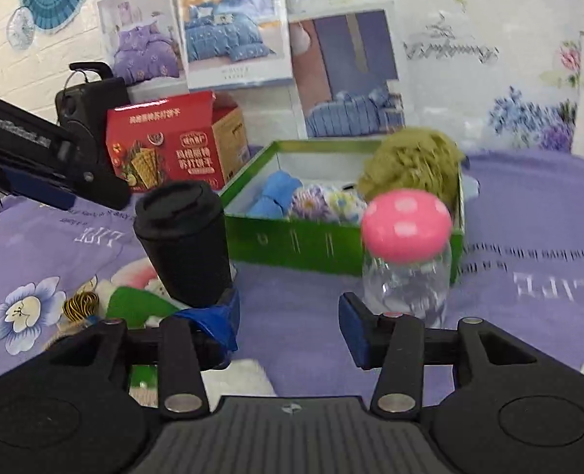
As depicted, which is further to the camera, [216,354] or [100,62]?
[100,62]

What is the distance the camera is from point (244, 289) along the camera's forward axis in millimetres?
385

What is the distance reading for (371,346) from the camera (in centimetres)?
9.6

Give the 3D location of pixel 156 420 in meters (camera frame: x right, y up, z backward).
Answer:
(-0.023, -0.032, -0.055)

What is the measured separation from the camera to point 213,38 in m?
0.551

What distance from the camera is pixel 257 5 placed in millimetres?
499

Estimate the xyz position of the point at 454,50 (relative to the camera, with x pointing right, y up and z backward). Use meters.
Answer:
(0.245, 0.275, -0.452)

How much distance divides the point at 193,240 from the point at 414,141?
264 millimetres

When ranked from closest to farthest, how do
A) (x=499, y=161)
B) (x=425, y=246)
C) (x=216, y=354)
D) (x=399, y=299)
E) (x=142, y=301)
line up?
(x=216, y=354), (x=425, y=246), (x=399, y=299), (x=142, y=301), (x=499, y=161)

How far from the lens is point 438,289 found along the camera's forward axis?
10.04 inches

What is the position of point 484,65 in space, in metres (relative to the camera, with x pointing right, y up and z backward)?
(0.292, 0.254, -0.449)

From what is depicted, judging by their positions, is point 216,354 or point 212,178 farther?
point 212,178

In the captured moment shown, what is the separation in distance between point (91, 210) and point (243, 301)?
0.401m

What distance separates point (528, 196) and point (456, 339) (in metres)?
0.456

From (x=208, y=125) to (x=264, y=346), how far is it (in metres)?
0.357

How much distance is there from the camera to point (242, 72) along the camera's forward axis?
563 mm

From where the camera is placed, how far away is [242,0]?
0.502 meters

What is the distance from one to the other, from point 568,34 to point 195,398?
0.634 meters

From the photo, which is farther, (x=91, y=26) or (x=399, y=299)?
(x=91, y=26)

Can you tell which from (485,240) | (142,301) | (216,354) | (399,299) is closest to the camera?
(216,354)

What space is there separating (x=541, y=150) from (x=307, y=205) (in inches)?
16.68

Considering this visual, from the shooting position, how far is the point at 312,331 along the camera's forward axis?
325 millimetres

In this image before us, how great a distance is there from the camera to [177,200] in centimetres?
30.9
